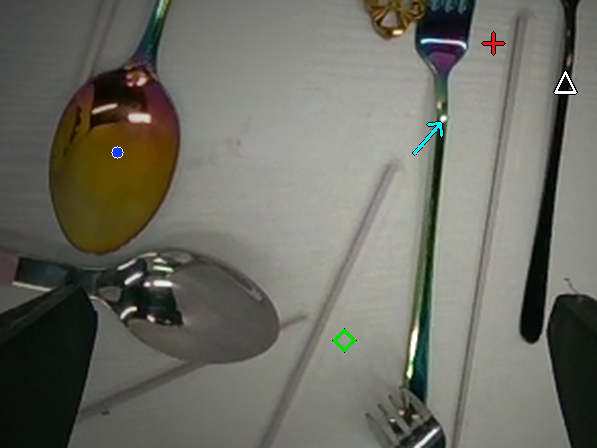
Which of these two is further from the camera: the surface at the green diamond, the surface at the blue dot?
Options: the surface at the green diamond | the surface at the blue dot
the surface at the green diamond

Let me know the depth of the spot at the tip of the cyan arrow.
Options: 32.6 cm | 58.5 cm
32.6 cm

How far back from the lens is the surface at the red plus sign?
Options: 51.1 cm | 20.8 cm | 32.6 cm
32.6 cm

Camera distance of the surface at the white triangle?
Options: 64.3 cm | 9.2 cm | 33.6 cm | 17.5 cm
33.6 cm

